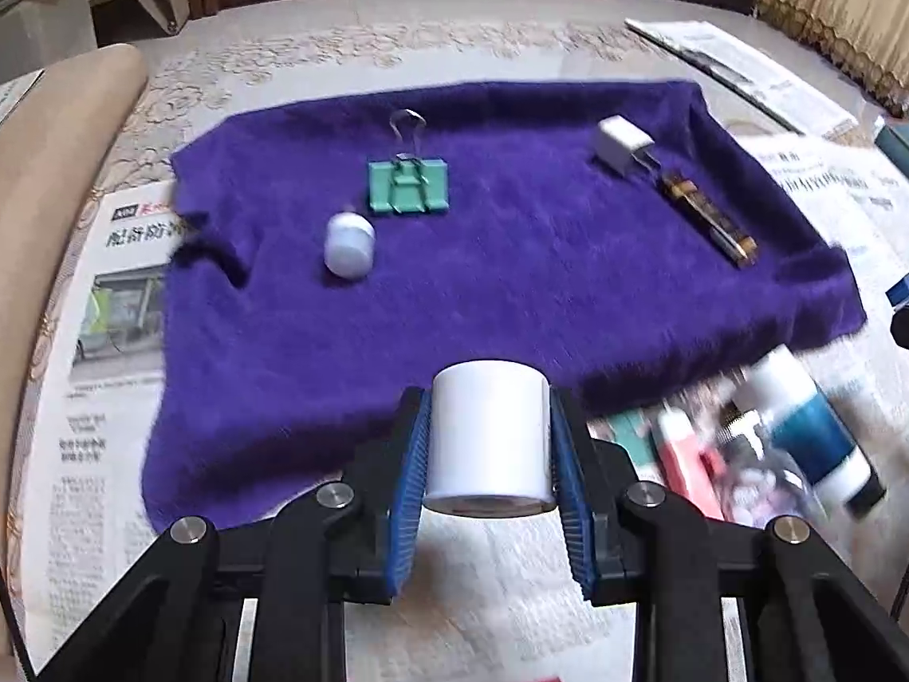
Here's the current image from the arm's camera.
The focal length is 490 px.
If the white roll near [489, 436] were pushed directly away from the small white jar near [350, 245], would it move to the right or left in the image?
Right.

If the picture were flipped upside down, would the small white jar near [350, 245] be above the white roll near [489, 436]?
No.

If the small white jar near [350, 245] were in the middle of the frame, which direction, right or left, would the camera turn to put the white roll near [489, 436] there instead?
Right.

